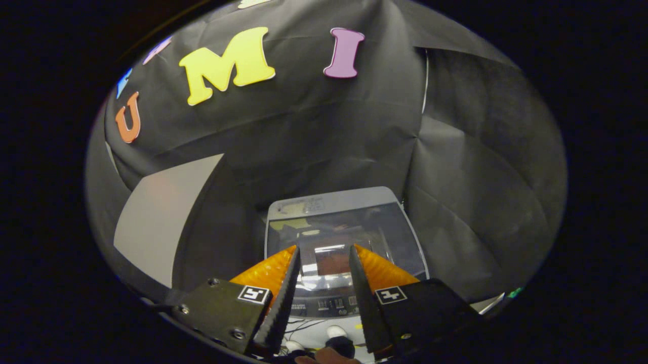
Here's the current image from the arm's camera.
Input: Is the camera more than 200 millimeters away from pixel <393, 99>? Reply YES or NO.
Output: YES
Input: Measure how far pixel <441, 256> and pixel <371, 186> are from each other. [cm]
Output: approx. 57.9 centimeters
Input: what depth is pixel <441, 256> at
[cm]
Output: approx. 57.0 centimeters
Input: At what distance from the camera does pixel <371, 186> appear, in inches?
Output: approx. 33.7 inches
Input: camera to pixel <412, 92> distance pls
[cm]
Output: approx. 47.9 centimeters
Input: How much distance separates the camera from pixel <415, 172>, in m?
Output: approx. 0.711 meters
